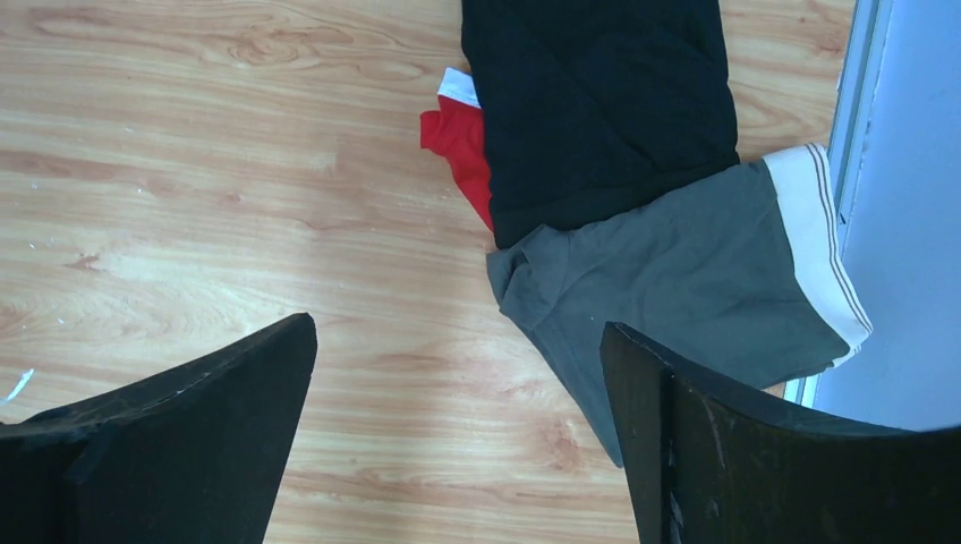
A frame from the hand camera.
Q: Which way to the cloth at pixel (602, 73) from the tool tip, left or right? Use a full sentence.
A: To center on the cloth at pixel (602, 73), the arm must translate right.
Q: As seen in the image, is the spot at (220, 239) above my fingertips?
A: Yes.
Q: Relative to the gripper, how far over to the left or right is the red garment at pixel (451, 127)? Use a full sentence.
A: Compared with the fingertips, the red garment sits off to the side by 0.4 inches left.
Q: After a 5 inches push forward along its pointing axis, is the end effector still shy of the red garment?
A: yes
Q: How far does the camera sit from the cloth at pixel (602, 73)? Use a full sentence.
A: The scene depth at the cloth at pixel (602, 73) is 11.8 inches.
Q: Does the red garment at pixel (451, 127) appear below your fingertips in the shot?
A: No.
